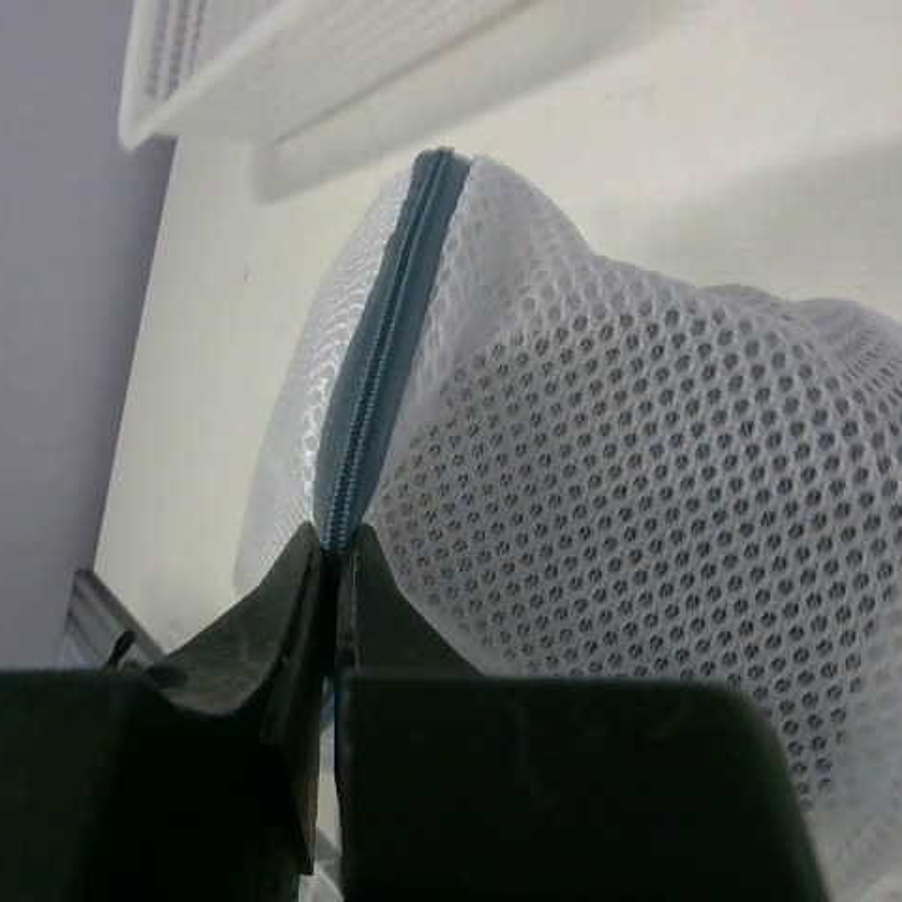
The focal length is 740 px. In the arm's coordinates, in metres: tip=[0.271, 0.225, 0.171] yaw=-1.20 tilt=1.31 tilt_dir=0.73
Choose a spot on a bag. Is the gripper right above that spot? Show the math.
Bag: at (615, 468)
Where the gripper would land: (748, 577)
Offset right in the image ≈ 0.036 m (as if seen from straight overhead; perspective puts the point's pixel left of the landing spot)
Offset up in the image ≈ 0.014 m
Image right, in the arm's axes = (cos(yaw), sin(yaw)) = (cos(-1.20), sin(-1.20)) = (0.362, -0.932)
Image up, in the arm's axes = (-sin(yaw), cos(yaw)) = (0.932, 0.362)
Move = offset right × image right + offset up × image up = 0.036 × (0.362, -0.932) + 0.014 × (0.932, 0.362) = (0.026, -0.028) m
Target = tip + move = (0.271, 0.225) + (0.026, -0.028) = (0.297, 0.197) m
Length of the move = √(0.026² + (-0.028)²) = 0.038 m
Lined up (within 0.02 m)? 0.038 ≥ 0.02, so no
